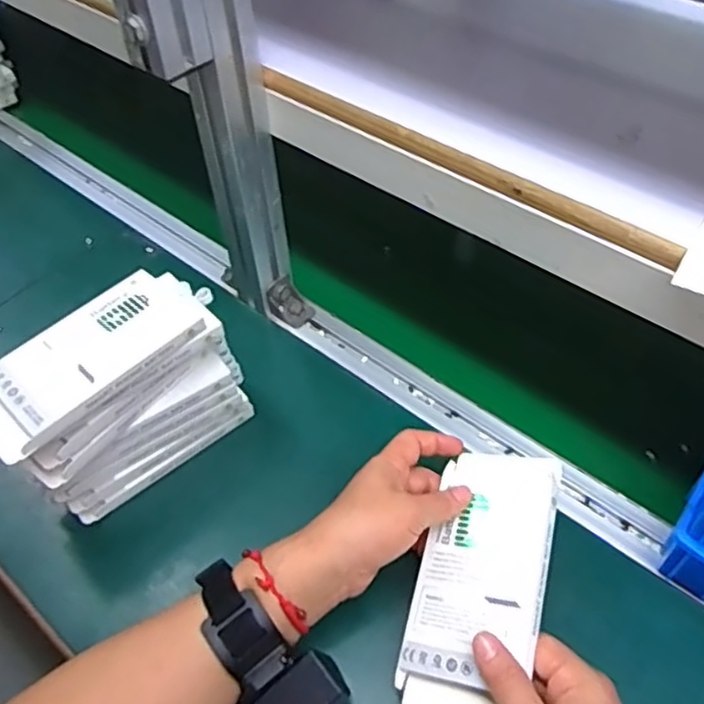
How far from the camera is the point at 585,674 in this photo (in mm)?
364

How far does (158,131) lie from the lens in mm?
1075

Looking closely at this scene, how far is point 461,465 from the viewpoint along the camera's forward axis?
19.08 inches

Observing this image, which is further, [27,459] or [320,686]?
[27,459]

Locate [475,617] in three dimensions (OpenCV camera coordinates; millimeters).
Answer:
(75, 162, 410)

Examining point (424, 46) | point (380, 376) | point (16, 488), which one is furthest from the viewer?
point (424, 46)

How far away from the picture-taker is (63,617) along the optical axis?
50.8cm

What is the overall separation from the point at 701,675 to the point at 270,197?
0.460 metres

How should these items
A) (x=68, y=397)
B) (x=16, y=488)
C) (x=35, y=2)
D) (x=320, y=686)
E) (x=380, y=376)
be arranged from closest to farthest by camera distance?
(x=320, y=686) < (x=68, y=397) < (x=16, y=488) < (x=380, y=376) < (x=35, y=2)

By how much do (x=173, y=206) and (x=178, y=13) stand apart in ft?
2.554

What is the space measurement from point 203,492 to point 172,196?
681 mm

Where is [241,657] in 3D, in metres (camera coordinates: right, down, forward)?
(-0.063, 0.174, 0.384)

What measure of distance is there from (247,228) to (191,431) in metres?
0.173

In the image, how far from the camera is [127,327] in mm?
464

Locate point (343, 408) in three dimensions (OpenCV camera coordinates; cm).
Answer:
(-0.9, 5.6, 66.7)

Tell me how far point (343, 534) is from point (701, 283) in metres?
0.243

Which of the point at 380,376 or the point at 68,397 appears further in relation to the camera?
the point at 380,376

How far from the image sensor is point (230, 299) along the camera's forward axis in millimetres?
654

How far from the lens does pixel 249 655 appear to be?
15.22 inches

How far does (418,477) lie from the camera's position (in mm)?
476

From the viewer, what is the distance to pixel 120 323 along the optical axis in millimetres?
466

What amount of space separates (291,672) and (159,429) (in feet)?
0.647

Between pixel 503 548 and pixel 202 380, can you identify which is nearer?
pixel 503 548
